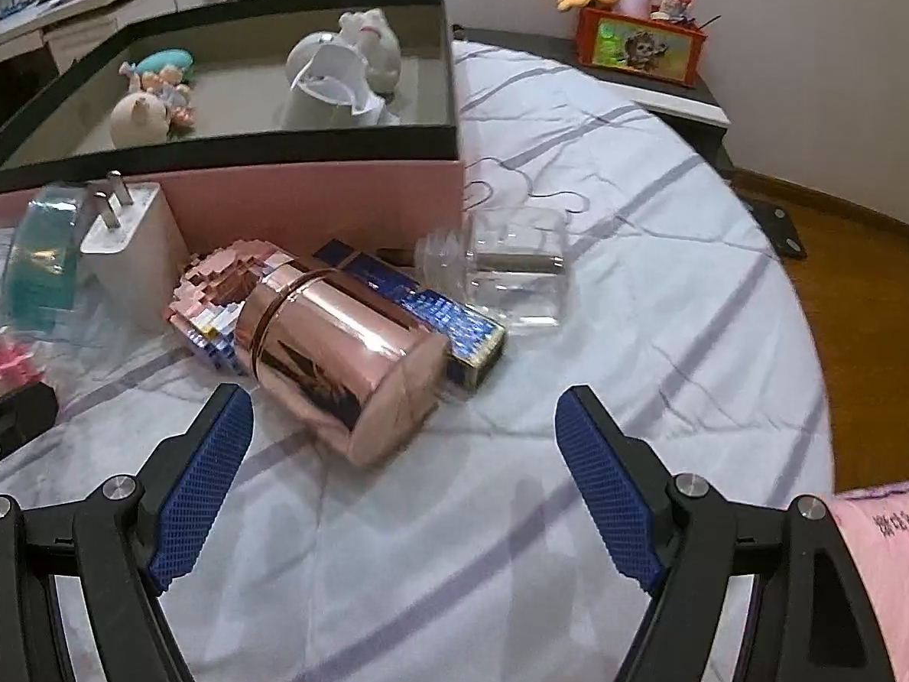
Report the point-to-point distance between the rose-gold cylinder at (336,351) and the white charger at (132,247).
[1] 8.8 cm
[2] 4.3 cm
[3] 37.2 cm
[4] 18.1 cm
1
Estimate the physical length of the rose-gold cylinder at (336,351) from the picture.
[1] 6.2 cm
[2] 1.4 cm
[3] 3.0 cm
1
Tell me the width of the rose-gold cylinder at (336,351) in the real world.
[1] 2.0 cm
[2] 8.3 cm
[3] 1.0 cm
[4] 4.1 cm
4
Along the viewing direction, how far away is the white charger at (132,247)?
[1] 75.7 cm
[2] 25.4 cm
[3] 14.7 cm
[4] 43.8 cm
3
